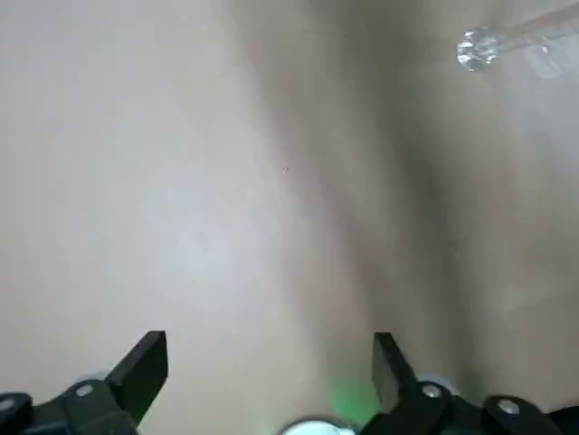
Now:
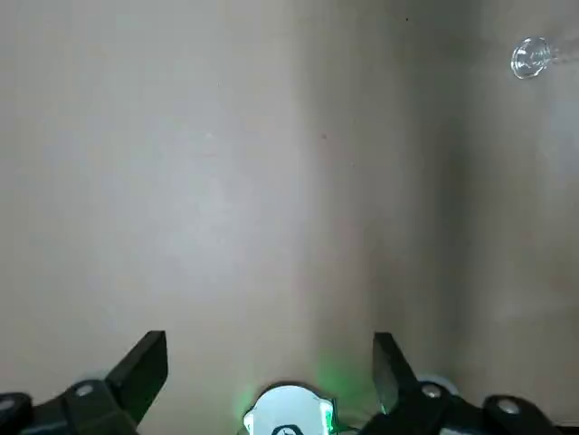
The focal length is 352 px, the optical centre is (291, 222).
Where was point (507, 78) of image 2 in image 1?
[459, 73]
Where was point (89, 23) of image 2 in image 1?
out of view
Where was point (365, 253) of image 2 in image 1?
[352, 277]
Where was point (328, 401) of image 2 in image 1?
[348, 430]
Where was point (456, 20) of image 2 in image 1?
[393, 27]
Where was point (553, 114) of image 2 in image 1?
[512, 99]
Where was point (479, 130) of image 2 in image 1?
[441, 130]
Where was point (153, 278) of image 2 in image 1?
hidden
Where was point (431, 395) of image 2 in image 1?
on the gripper
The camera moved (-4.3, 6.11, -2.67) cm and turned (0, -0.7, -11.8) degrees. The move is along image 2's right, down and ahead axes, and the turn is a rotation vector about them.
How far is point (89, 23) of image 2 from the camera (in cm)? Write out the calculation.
In image 1: out of view, so can't triangulate
Depth by eye ≈ 49.9 cm
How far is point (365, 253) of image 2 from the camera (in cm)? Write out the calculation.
In image 1: (352, 277)
Lens distortion: small
With the camera's turn undone = (352, 277) rotated by (0, 0.7, 11.8) degrees = (344, 289)
Parallax in y = 289 - 253 = 36 px
Pixels from centre = 289 - 222 = 67 px
Depth = (focal length × move down - pixels from centre × move ahead) / parallax = (352 × 6.11 - 67 × (-2.67)) / 36 = (2150.72 - (-178.89)) / 36 = 2329.61 / 36 = 64.7 cm
